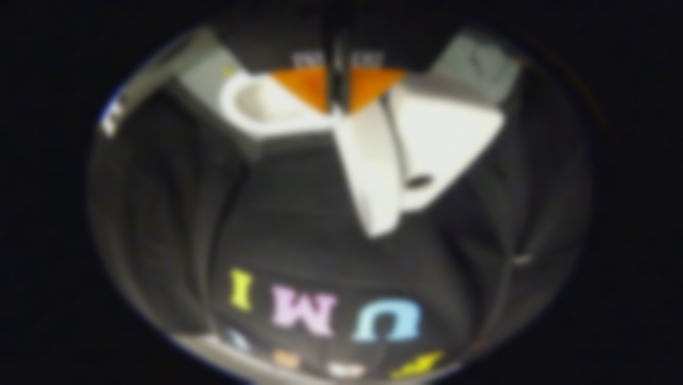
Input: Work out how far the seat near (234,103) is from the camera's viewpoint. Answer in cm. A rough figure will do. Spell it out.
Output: Forty-four centimetres
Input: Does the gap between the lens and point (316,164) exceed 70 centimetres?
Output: Yep
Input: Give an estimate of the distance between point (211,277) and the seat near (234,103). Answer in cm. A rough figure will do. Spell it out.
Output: One hundred twenty-six centimetres
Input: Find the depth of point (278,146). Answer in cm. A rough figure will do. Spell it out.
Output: One hundred twenty-two centimetres
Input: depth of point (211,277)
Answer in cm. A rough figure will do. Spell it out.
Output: Eighty-two centimetres
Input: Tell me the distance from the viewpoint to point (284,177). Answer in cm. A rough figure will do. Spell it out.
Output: One hundred four centimetres
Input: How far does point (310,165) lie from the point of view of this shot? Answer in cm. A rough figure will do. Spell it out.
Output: One hundred four centimetres
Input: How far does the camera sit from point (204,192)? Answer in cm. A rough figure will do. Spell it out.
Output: Ninety-three centimetres
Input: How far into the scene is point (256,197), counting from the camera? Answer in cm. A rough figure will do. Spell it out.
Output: One hundred three centimetres
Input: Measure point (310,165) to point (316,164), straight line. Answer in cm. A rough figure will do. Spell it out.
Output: Four centimetres
